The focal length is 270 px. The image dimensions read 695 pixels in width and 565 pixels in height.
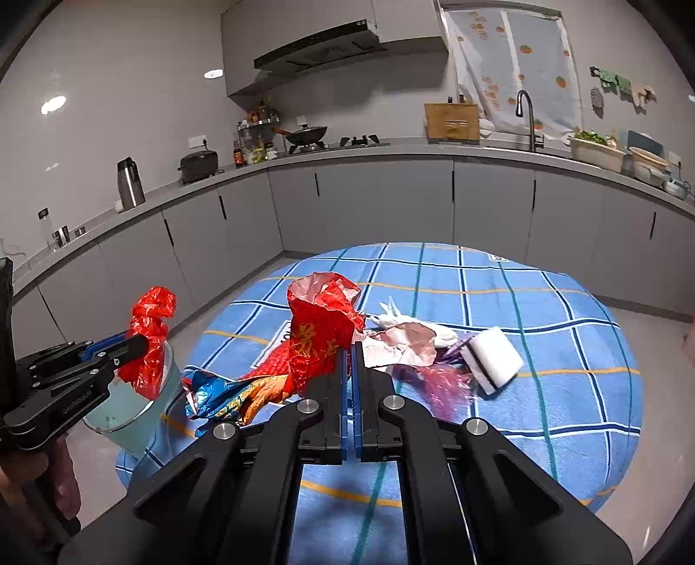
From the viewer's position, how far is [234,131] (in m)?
1.942

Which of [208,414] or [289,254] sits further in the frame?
[289,254]

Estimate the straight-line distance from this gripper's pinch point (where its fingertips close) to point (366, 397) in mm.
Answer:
44

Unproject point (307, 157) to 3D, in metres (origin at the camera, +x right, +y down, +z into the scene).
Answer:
(-0.227, -0.781, 1.512)

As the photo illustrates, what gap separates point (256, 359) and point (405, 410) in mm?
274

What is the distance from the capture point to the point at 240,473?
0.199 feet

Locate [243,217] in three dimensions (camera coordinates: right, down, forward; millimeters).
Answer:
(-659, -438, 1632)

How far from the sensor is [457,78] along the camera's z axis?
126.9 cm

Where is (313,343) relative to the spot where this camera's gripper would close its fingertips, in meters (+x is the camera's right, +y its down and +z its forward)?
(-0.016, -0.007, 0.001)

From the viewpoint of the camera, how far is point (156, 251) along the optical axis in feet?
3.712

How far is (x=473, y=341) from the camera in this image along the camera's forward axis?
240mm

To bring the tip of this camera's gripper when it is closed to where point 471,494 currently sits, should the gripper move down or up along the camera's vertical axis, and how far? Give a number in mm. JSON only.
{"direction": "down", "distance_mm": 19}

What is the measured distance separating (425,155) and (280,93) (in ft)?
5.225

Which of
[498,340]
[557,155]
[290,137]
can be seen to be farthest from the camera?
[290,137]

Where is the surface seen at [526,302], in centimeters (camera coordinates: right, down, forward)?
(26.8, 2.6, 32.8)

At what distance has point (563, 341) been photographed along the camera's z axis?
25.3 centimetres

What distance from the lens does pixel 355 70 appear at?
1551mm

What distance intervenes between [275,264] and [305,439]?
1.968m

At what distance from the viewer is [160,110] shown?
50.69 inches

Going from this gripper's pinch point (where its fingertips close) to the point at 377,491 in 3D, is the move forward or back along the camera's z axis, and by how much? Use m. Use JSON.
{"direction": "forward", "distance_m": 0.037}

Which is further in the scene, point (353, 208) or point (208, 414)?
point (353, 208)

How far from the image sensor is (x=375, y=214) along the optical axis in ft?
4.991

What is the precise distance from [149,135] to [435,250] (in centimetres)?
200.1

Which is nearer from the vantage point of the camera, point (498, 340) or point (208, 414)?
point (208, 414)

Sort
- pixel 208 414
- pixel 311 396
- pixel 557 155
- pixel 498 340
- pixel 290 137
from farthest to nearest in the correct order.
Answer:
pixel 290 137 > pixel 557 155 > pixel 498 340 > pixel 208 414 > pixel 311 396

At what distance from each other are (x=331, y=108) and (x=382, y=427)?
7.424 ft

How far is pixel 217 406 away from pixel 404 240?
1.482m
